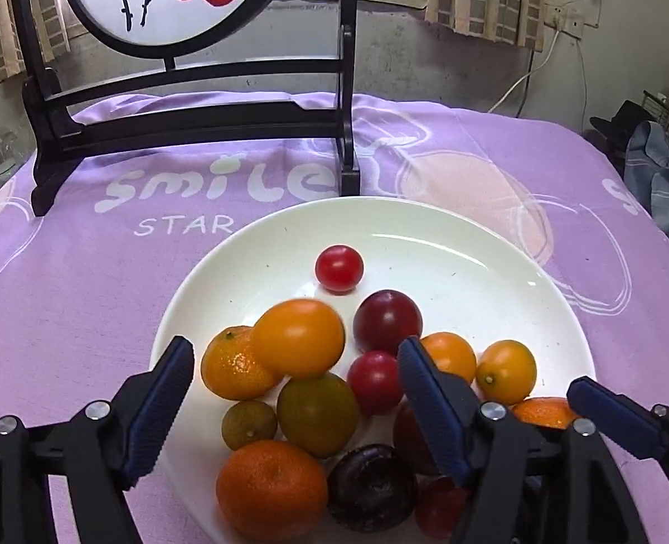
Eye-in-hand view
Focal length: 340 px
**Question:** Let me know whether the point at x=194, y=255 is farther from the camera than 0.6 metres.
**Answer:** no

**Question:** Which is closer to where the photo was taken from, the point at x=377, y=133 or the point at x=49, y=53?
**Answer:** the point at x=377, y=133

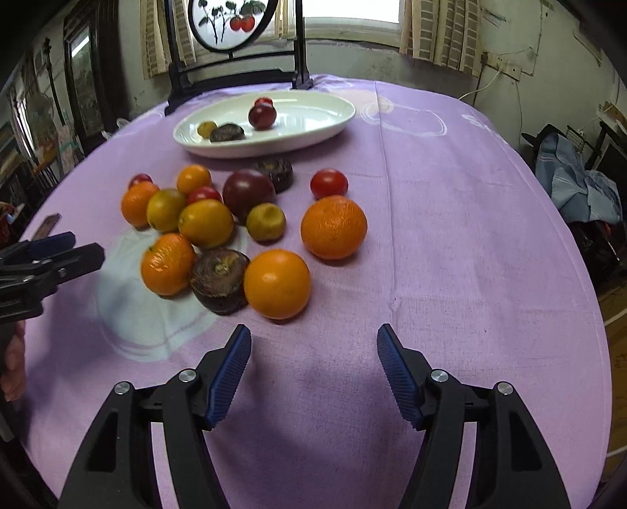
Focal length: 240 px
**Question:** Let me know whether the point at x=508, y=336 is farther from the camera than 0.092 metres.
**Answer:** yes

**Question:** Which is closer to where the photo was taken from, the point at x=437, y=271 or the point at x=245, y=141?
**Answer:** the point at x=437, y=271

